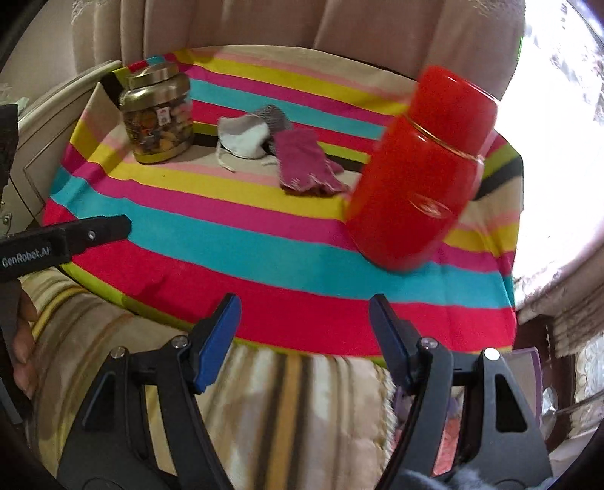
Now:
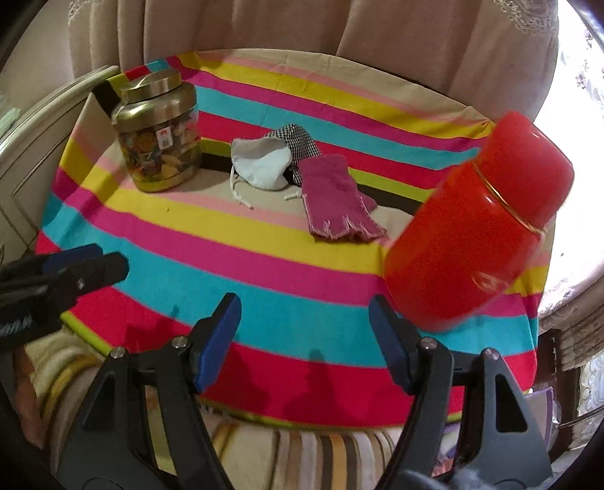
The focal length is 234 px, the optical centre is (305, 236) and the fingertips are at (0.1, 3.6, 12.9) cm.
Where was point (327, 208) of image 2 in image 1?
[296, 170]
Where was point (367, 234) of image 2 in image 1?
[330, 188]
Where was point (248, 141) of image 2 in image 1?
[232, 119]
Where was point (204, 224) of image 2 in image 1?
[194, 184]
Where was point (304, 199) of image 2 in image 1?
[278, 164]
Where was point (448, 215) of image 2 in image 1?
[389, 159]
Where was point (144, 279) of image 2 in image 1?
[142, 227]
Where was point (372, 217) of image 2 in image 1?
[336, 176]
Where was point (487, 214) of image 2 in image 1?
[421, 150]
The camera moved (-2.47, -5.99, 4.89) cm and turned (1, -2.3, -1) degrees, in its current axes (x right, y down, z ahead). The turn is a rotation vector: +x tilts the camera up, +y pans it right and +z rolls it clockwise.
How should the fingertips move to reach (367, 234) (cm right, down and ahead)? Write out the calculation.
Match in image 1: (330, 188)
Lens distortion: small
Without the rotation = (330, 188) rotated by (-1, 2.3, 1) degrees = (340, 193)
Parallax in y = 193 - 234 = -41 px
Pixels from centre = 193 - 236 = -43 px
Depth = (focal length * move down - pixels from centre * move ahead) / parallax = (234 * (-5.99) - (-43) * 4.89) / (-41) = (-1401.66 - (-210.27)) / (-41) = -1191.39 / (-41) = 29.1 cm
Right of the camera ~ 7.9 cm
Down from the camera ~ -0.2 cm
From the fingertips = (right, down, depth) - fingertips = (7.9, -0.2, 29.1) - (0.1, 3.6, 12.9) = (7.8, -3.8, 16.2) cm
Would the fingertips close on that exact spot? no
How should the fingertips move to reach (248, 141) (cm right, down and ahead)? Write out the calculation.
Match in image 1: (232, 119)
Lens distortion: too large to triangulate
Depth by eye ~ 31.1 cm
Right of the camera ~ -8.3 cm
Down from the camera ~ -13.8 cm
From the fingertips = (right, down, depth) - fingertips = (-8.3, -13.8, 31.1) - (0.1, 3.6, 12.9) = (-8.4, -17.4, 18.2) cm
Would the fingertips close on that exact spot? no
